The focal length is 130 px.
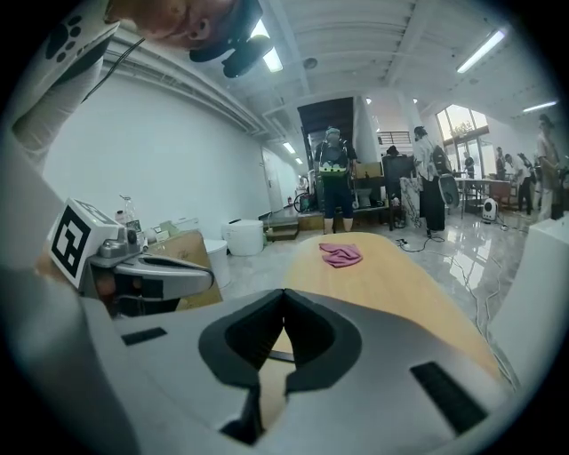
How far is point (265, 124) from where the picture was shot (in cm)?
277.2

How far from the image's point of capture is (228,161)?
87.42 inches

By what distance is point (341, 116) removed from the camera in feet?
8.073

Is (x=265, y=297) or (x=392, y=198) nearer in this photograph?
(x=265, y=297)

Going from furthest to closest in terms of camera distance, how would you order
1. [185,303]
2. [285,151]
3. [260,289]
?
[285,151] → [260,289] → [185,303]

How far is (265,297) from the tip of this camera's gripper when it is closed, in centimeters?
1.3

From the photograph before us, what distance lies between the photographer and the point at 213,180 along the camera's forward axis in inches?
73.36

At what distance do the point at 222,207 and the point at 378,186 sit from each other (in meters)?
2.389

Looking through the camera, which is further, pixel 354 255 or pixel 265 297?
pixel 354 255

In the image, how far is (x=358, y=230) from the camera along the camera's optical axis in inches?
81.29

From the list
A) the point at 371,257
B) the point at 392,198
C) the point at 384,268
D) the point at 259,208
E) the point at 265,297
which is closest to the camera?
the point at 265,297

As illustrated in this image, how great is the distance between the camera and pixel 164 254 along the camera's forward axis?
0.534m

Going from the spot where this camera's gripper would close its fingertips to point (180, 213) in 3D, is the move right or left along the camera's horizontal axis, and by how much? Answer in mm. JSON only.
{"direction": "left", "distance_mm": 1173}

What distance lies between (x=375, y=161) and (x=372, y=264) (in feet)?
8.650

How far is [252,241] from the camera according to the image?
1.850m

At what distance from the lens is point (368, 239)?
2.095 ft

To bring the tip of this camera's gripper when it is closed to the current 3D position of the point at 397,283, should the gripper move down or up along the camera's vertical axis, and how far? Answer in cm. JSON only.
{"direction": "down", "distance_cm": 11.4}

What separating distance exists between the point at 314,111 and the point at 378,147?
158.0 centimetres

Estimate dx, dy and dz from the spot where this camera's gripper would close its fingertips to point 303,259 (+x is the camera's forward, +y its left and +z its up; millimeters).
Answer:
(463, -95, -97)

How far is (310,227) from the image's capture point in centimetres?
259.0

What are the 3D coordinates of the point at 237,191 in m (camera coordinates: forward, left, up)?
(2.439, 0.868, 0.647)

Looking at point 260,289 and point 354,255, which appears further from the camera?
point 260,289

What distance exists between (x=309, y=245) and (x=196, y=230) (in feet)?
2.279

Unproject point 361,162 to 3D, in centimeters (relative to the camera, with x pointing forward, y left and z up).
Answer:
(291.6, -196.2, 159.4)

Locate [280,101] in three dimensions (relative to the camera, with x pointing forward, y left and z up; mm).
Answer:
(2070, 57, 2422)

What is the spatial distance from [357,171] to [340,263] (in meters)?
2.198

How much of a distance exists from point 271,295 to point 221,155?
2546 mm
